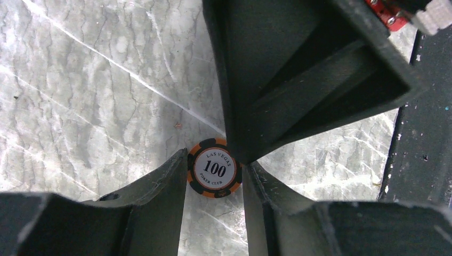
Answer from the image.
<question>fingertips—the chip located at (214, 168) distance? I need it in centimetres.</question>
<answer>0.8 centimetres.</answer>
